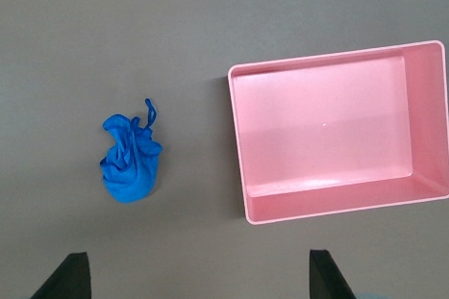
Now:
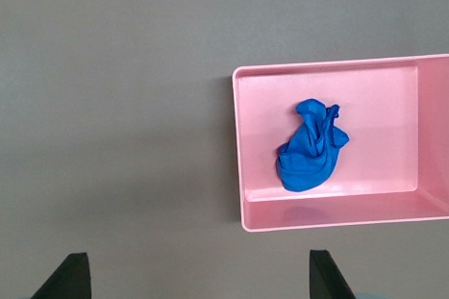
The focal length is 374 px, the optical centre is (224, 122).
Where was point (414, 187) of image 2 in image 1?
[409, 173]
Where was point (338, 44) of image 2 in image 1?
[327, 39]
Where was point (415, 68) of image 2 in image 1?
[402, 58]
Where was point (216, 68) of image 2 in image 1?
[212, 70]
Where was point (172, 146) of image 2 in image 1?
[173, 148]
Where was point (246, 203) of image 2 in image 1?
[249, 198]
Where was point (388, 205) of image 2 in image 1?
[386, 190]
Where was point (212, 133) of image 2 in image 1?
[212, 132]
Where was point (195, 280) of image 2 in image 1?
[204, 277]
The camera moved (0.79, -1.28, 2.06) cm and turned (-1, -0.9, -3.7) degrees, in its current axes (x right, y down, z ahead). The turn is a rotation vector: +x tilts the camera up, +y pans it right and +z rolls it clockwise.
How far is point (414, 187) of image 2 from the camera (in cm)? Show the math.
Same point in image 1: (409, 173)
Lens distortion: small
Without the rotation = (409, 173) rotated by (1, 0.9, 3.7) degrees = (412, 179)
Parallax in y = 179 - 187 = -8 px, too small to triangulate
Estimated depth ~ 63.8 cm
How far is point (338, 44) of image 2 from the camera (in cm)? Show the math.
Same point in image 1: (327, 39)
Lens distortion: small
Without the rotation = (327, 39) rotated by (1, 0.9, 3.7) degrees = (339, 39)
Parallax in y = 39 - 44 = -5 px, too small to triangulate
Estimated depth ~ 60.8 cm
